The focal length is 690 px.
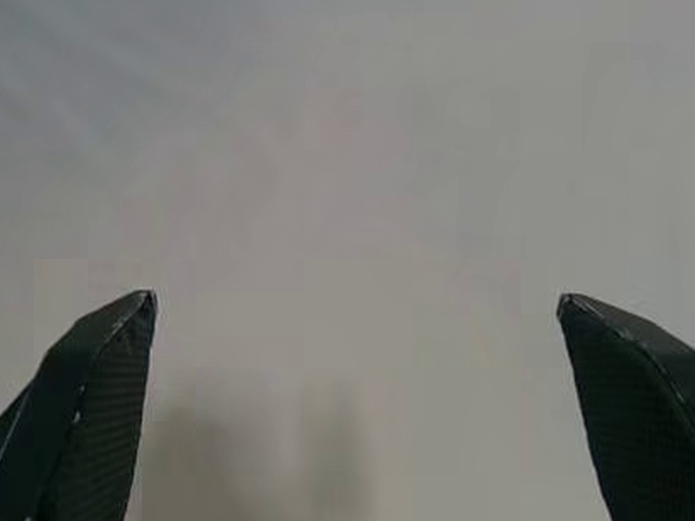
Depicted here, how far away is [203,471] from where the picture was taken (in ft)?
1.112

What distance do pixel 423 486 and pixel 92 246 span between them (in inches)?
9.55

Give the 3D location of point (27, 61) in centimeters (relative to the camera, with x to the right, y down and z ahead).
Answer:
(-26.6, -16.5, 54.8)

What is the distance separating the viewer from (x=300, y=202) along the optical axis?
433mm

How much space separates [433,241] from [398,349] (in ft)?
0.249

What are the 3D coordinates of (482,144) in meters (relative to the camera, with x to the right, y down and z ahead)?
(0.088, -0.077, 0.460)

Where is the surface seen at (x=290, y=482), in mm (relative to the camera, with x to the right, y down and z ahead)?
(-29, 106, 336)

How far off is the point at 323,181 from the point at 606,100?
209mm

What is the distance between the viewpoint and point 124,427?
0.300 ft

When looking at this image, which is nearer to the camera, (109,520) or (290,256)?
(109,520)

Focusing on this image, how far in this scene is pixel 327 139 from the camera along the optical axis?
1.526ft

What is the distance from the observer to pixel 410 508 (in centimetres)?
32.9

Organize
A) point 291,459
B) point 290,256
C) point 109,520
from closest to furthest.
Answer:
point 109,520
point 291,459
point 290,256

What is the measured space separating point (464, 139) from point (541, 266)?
0.108 meters

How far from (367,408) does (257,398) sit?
0.057 m

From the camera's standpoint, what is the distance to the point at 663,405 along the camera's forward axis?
0.084m

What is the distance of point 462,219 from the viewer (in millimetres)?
424

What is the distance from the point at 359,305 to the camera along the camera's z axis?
38.9cm

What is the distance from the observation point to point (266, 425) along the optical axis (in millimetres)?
351

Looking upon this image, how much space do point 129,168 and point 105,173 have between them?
1.7 centimetres

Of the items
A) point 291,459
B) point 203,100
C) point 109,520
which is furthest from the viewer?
point 203,100

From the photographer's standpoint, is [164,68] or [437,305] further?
[164,68]

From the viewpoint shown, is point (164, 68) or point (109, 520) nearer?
point (109, 520)
